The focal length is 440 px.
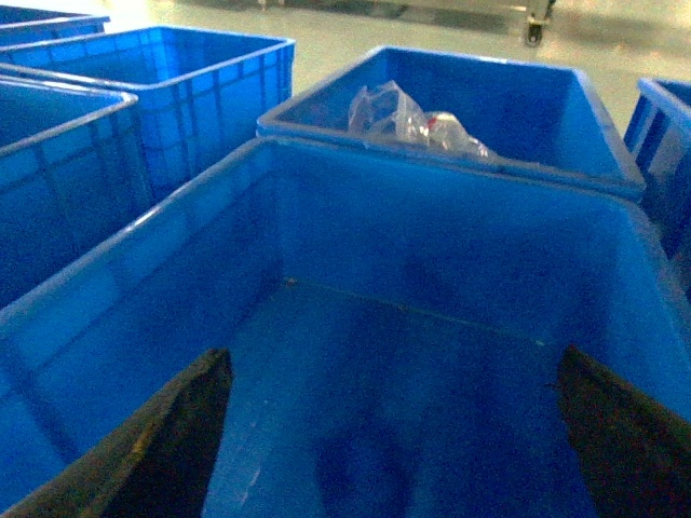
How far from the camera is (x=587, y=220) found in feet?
1.14

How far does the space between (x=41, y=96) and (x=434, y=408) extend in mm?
547

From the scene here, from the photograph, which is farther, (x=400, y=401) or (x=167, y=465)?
(x=400, y=401)

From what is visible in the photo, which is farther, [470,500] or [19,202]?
[19,202]

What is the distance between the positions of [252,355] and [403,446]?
0.15m

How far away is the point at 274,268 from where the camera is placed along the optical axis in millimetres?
454

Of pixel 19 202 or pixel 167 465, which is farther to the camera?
pixel 19 202

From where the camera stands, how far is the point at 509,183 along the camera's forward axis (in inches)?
14.06

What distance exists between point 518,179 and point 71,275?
1.051 ft

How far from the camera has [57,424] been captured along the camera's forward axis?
22.9 cm

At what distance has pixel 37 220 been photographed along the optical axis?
15.26 inches

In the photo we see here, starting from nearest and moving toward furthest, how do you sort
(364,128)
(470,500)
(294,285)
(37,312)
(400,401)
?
(37,312), (470,500), (400,401), (294,285), (364,128)

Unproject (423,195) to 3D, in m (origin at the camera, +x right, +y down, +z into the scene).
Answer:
(0.060, -0.065, 0.384)

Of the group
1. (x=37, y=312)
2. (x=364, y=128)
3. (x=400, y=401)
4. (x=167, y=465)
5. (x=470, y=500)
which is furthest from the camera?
(x=364, y=128)

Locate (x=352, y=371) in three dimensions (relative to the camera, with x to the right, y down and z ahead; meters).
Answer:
(-0.002, 0.091, 0.387)

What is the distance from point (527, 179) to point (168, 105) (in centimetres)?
43.0

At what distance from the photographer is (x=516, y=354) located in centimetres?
40.7

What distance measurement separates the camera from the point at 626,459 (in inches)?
3.07

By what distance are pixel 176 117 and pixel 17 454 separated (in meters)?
0.45

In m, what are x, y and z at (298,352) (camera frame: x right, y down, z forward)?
(-0.052, 0.076, 0.401)

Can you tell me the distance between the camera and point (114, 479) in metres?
0.06

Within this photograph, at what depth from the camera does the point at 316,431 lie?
34.3 cm

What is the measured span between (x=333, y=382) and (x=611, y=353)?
0.21 meters
